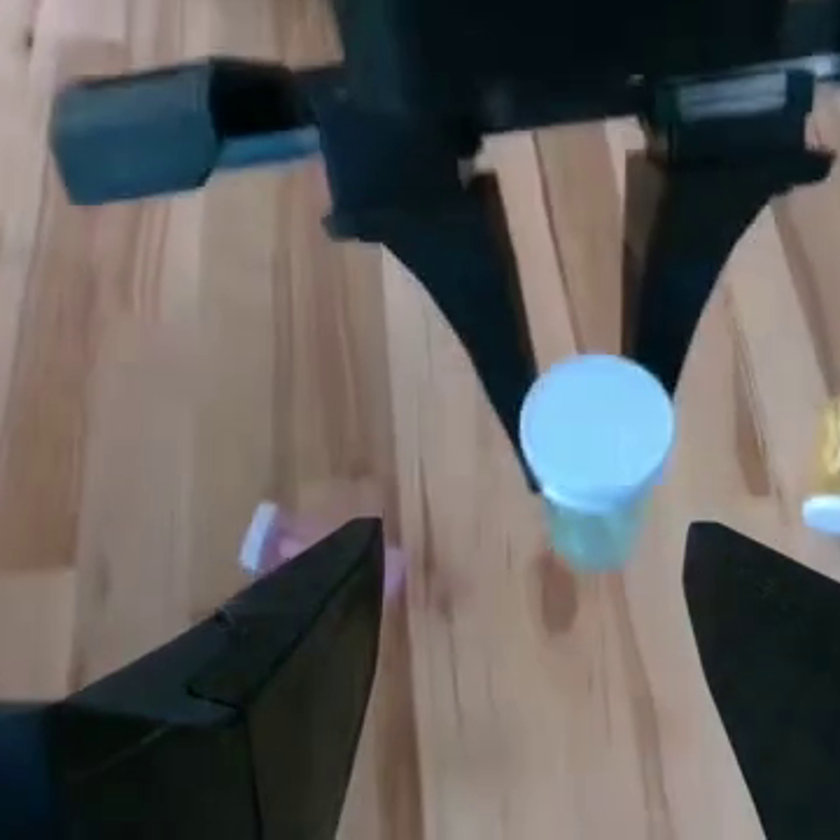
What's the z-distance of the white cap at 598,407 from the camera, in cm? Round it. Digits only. 13
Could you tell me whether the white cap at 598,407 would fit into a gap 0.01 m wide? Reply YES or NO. NO
